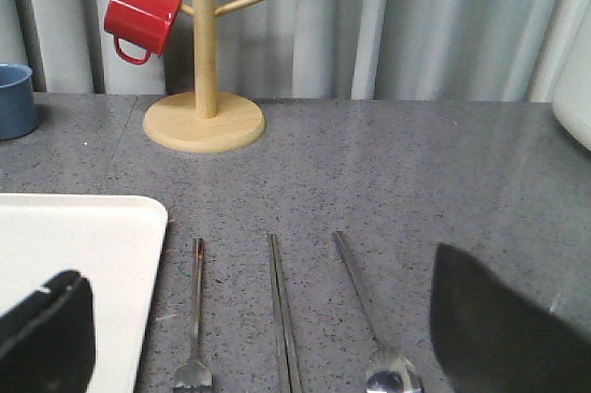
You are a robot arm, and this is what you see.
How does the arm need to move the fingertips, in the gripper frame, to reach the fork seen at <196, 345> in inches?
1.8 to the left / 7.1 down / 8.0 forward
